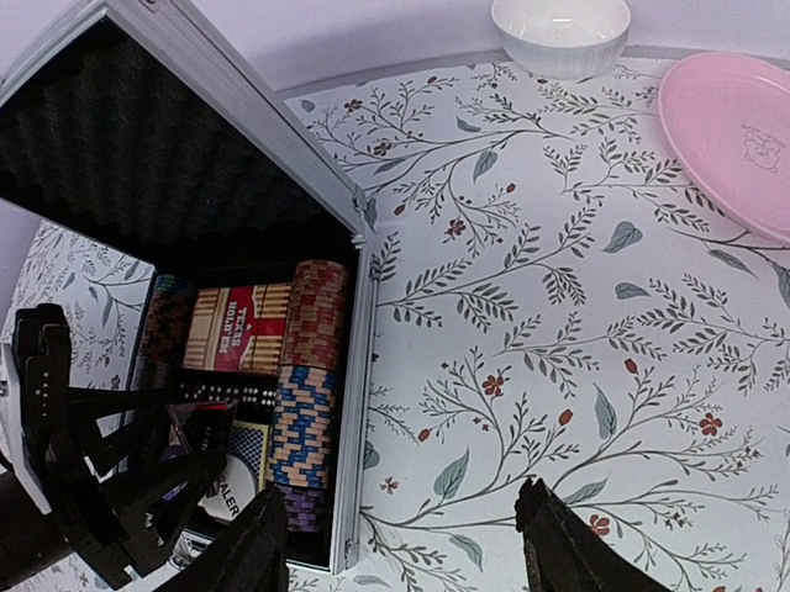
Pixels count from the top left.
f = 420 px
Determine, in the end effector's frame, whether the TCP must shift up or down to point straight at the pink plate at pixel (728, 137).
up

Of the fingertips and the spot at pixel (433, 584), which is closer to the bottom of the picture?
the spot at pixel (433, 584)

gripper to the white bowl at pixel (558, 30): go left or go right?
right

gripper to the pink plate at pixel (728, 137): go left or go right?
right

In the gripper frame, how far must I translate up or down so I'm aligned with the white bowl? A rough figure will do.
up 17 cm

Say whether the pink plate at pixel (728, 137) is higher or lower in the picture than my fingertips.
higher

